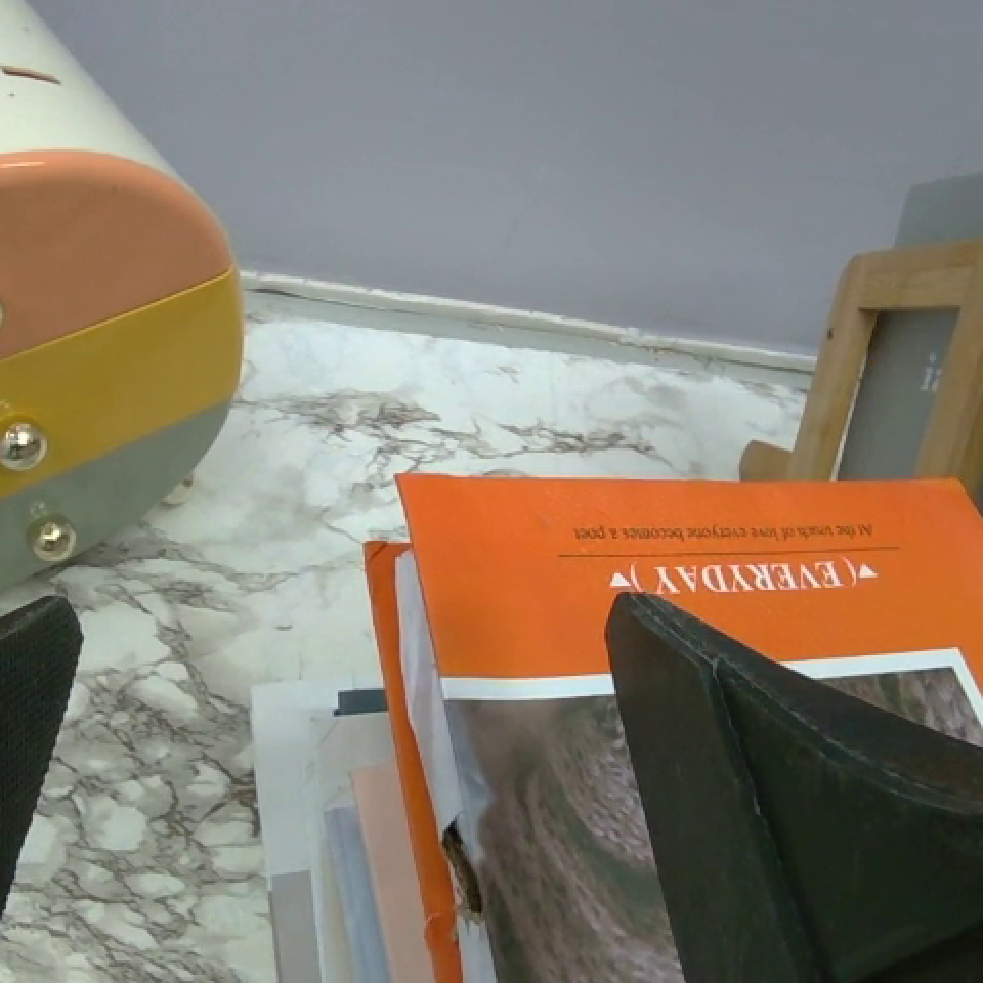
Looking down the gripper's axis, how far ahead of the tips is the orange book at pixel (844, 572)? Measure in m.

0.051 meters.

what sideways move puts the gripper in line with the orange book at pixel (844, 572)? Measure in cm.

12.8 centimeters right.

